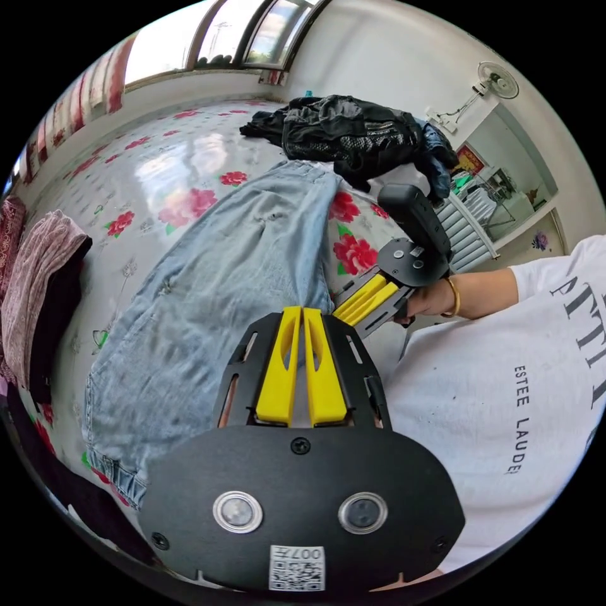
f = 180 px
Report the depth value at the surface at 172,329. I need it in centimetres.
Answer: It's 21.5 centimetres away.
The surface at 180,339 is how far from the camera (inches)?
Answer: Looks like 8.5 inches.
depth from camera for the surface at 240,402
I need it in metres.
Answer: I'd say 0.063 metres.
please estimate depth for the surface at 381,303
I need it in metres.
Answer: The depth is 0.167 metres.
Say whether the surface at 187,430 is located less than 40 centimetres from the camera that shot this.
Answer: yes
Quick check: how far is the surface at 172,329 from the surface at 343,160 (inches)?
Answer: roughly 27.3 inches
